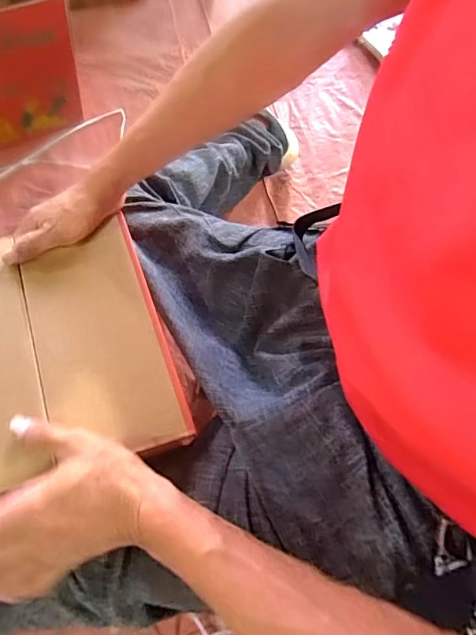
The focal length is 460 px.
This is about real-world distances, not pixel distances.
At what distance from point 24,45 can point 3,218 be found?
0.32m

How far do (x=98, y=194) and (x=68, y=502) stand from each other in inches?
10.92

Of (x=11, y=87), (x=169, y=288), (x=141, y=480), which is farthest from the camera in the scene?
(x=11, y=87)

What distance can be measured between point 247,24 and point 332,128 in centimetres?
72.2

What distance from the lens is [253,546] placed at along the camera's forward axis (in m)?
0.38

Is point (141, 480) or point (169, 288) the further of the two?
point (169, 288)

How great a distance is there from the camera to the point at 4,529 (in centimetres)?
36.8

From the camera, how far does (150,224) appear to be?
56.9 cm

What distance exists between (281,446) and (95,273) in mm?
239

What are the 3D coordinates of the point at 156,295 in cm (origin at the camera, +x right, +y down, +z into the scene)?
(-10.1, -3.1, 52.0)

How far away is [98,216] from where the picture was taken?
459 millimetres

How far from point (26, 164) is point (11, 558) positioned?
0.73 m

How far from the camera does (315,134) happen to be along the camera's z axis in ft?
3.34

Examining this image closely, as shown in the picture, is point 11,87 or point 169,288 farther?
point 11,87

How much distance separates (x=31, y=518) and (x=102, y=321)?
18.6 centimetres

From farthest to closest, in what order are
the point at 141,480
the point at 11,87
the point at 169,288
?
the point at 11,87
the point at 169,288
the point at 141,480

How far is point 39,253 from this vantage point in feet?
1.49

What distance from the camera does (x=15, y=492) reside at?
38.9 centimetres

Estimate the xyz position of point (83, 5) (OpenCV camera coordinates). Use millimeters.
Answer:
(-390, -789, 973)

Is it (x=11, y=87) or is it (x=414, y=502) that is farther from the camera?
(x=11, y=87)

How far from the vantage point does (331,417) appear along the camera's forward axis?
0.44 m

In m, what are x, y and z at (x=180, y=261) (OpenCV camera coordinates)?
(-0.078, -0.075, 0.555)

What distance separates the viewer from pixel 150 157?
1.443 ft
